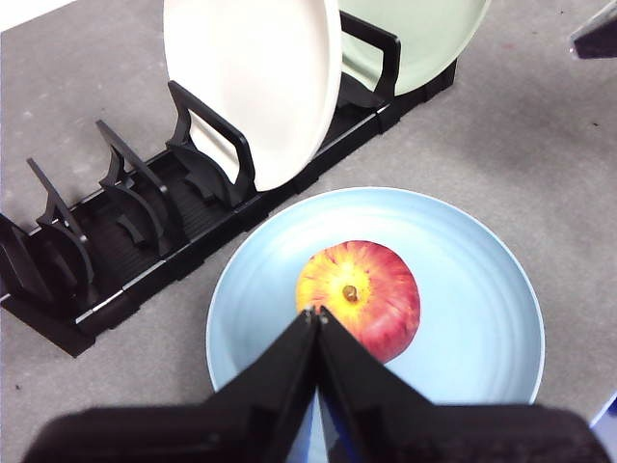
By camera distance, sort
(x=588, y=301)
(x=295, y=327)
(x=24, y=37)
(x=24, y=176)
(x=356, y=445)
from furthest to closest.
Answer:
(x=24, y=37) > (x=24, y=176) > (x=588, y=301) > (x=295, y=327) > (x=356, y=445)

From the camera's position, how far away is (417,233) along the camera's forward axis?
0.323 meters

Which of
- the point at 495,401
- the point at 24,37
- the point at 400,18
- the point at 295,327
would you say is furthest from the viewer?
the point at 24,37

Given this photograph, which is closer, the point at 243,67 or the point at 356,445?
the point at 356,445

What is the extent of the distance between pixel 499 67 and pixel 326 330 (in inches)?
16.61

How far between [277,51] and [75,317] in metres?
0.232

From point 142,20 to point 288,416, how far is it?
2.124 feet

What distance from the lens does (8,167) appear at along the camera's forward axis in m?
0.438

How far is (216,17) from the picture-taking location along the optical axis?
1.180 feet

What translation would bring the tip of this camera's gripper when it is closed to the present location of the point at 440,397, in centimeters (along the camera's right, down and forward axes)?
(7.3, 7.0, 12.4)

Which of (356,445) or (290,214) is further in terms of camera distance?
(290,214)

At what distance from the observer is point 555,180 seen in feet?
1.136

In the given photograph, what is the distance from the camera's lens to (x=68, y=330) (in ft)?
0.946

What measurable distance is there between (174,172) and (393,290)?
0.811ft

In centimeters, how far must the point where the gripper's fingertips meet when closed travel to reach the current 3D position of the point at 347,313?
10.0

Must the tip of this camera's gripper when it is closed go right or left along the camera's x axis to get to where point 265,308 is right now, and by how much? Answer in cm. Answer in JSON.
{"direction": "left", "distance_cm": 3.5}

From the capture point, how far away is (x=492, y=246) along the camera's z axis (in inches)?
11.56

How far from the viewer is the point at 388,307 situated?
235mm

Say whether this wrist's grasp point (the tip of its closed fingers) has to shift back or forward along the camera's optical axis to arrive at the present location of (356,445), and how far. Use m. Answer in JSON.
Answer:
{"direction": "back", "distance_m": 0.059}

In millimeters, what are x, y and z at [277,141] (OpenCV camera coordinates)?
(-29, -69, 332)

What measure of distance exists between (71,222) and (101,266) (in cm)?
3.6

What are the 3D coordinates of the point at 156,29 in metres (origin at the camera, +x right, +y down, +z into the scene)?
(-0.208, -0.266, 0.577)

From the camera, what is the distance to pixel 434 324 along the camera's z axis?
283 mm

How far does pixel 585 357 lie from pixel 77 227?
0.330 metres

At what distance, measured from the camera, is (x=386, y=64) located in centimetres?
37.1

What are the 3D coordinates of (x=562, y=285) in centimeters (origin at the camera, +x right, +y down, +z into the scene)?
(16.4, 3.6, 29.3)

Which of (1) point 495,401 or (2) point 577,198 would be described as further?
(2) point 577,198
